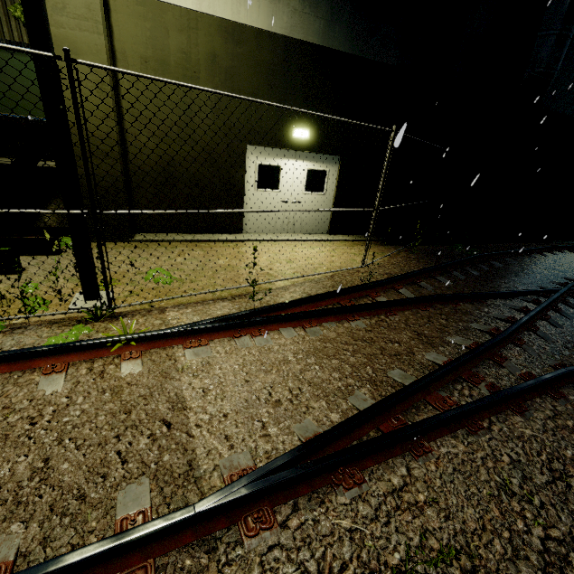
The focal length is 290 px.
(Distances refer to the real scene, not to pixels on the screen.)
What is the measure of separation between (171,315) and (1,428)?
2.12m

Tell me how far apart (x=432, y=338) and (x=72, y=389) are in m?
4.55

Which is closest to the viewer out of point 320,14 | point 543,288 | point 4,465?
point 4,465

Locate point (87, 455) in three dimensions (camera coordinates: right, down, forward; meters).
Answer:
(-1.57, 1.32, 2.27)

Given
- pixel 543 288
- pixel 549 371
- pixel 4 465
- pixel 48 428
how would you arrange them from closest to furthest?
pixel 4 465, pixel 48 428, pixel 549 371, pixel 543 288

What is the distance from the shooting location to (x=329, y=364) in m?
3.56

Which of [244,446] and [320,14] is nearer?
[244,446]

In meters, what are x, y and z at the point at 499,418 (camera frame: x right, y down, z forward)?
(2.23, 1.39, 3.03)

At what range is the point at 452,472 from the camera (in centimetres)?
245

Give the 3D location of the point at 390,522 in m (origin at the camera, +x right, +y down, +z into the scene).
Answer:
(0.73, 1.68, 2.06)

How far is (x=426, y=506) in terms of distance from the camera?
2.19 metres

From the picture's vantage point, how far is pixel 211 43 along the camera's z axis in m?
6.70

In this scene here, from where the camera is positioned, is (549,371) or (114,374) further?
(549,371)

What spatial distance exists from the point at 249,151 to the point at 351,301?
547 cm

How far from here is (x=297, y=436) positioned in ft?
8.50

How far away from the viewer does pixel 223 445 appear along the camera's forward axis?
2449mm

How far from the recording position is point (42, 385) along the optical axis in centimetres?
280

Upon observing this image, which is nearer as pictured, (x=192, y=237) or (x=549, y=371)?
(x=549, y=371)

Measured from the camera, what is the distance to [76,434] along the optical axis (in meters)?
2.41

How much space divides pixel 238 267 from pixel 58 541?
528 centimetres

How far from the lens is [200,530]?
6.06 feet

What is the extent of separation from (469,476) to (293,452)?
5.07ft

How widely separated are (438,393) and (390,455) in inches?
43.8
